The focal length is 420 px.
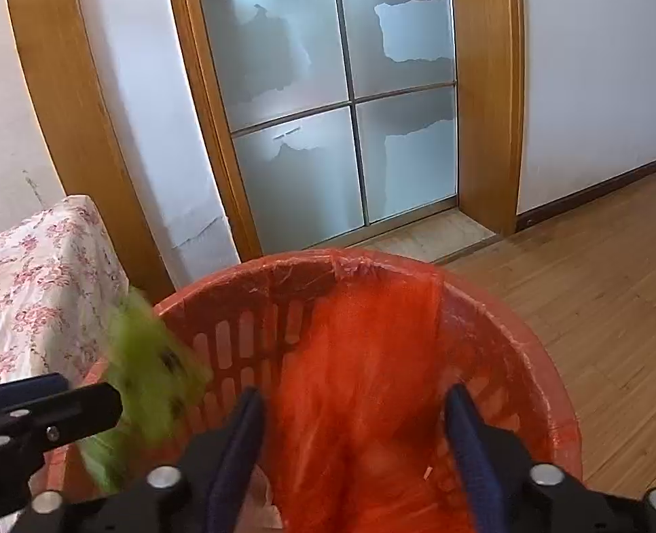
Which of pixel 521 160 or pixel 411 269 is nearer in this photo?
pixel 411 269

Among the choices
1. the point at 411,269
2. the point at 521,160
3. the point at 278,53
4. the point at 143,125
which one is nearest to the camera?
the point at 411,269

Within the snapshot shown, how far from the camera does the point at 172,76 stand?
0.832m

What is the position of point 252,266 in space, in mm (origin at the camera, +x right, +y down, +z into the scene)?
(-54, 0, 294)

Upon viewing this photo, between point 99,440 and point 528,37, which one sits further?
point 528,37

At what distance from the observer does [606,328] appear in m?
1.095

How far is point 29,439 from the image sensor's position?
0.312 ft

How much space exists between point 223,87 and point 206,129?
13.31 inches

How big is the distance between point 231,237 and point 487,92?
101.1 centimetres

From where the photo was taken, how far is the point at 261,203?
4.661ft

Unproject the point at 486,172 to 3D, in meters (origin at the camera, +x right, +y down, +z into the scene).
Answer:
(0.608, -0.374, 1.509)

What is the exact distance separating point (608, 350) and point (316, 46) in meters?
1.304

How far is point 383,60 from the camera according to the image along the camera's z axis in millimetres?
1318

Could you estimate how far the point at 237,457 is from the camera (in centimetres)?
8.9

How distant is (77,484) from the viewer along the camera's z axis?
0.177 metres

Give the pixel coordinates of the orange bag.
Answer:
(358, 429)

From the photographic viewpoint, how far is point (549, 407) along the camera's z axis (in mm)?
164

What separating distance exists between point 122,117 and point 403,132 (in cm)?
101.8
